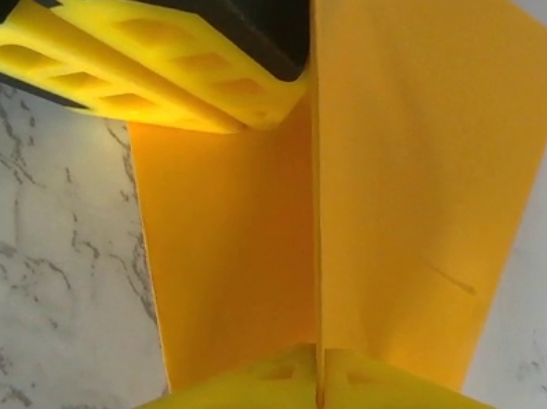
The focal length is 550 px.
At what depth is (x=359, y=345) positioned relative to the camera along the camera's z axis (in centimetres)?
11.5

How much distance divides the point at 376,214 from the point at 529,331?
0.046 meters

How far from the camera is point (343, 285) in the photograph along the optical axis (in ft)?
0.387

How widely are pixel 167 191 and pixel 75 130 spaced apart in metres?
0.025

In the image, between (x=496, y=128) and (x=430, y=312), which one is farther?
(x=496, y=128)

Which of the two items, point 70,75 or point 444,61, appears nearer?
point 70,75

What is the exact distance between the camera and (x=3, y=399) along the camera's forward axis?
0.328ft

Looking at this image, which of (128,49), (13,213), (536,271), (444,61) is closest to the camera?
(128,49)

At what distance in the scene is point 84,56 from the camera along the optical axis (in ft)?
0.293

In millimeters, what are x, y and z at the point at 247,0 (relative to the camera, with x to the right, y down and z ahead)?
(-3, -27, 72)

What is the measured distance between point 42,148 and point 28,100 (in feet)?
0.041

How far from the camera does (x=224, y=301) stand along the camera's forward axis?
0.373 ft

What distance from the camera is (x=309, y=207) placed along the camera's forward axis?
0.123 meters

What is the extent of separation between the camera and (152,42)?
82 millimetres

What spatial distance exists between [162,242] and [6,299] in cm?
3.0

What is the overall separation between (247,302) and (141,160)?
3.9cm

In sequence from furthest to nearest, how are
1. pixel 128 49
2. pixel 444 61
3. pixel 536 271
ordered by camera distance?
pixel 444 61 → pixel 536 271 → pixel 128 49

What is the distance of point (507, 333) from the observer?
0.126 metres

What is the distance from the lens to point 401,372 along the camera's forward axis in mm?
80

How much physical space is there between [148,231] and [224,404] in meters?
0.052

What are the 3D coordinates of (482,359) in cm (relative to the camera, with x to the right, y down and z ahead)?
(4.7, 3.5, 12.2)

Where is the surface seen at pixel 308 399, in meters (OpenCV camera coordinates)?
(0.005, 0.025, 0.073)

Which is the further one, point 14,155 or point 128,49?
point 14,155
